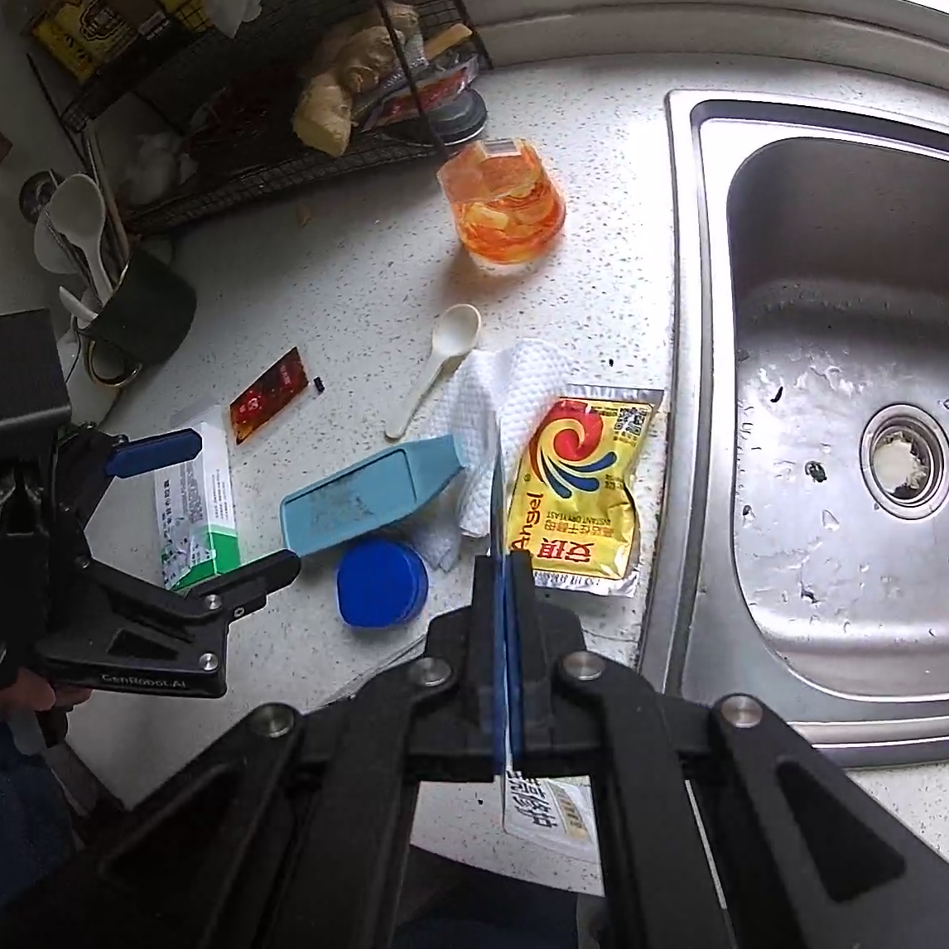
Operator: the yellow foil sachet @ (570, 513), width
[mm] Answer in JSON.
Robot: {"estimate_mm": 51}
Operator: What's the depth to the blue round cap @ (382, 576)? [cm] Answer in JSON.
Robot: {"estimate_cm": 22.0}
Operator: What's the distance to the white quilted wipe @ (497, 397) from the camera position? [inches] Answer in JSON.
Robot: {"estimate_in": 9.1}
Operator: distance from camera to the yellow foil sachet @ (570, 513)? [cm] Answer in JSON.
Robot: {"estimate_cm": 21.2}
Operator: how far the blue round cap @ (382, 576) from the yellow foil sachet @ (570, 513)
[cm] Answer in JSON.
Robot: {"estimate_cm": 9.0}
